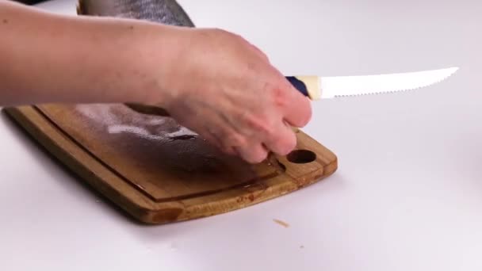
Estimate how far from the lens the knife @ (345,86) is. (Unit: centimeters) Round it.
Depth: 78 centimeters.
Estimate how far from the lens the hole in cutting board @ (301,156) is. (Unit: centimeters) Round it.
Depth: 83 centimeters.
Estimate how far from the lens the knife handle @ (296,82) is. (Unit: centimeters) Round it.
Depth: 77 centimeters.
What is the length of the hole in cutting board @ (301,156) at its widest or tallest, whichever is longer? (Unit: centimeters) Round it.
I'd put the hole in cutting board @ (301,156) at 2 centimeters.
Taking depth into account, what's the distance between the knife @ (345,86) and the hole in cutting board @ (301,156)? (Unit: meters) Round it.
About 0.07 meters, straight-line.
